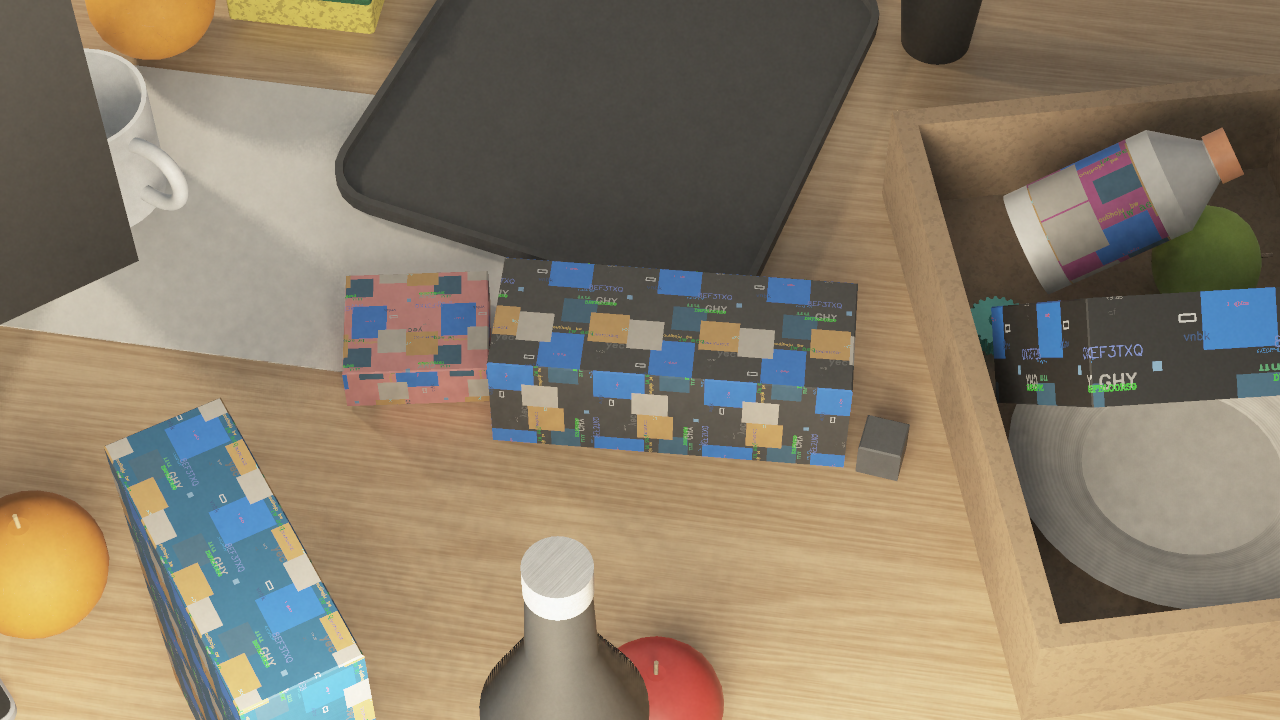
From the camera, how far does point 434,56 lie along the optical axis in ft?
5.09

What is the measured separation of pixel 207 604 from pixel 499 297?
0.34 meters

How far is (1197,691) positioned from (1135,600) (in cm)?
6.6

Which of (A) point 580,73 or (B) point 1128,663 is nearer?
(B) point 1128,663

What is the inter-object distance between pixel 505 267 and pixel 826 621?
273 mm

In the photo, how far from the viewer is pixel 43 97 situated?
1223 mm

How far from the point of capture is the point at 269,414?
4.518ft

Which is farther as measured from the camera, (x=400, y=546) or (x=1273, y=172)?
(x=1273, y=172)

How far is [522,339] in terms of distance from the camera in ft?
4.32

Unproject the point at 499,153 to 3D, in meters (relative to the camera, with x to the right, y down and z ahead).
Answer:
(-0.090, -0.132, 1.499)

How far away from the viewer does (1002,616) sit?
1.27 meters

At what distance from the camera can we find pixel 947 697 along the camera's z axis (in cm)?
126.2

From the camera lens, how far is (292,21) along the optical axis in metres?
1.57

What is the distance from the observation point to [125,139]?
1412 millimetres

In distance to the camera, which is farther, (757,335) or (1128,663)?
(757,335)

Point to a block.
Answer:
[882,447]

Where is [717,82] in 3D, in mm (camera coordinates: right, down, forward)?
(51, -182, 1537)

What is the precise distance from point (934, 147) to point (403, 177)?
1.097ft
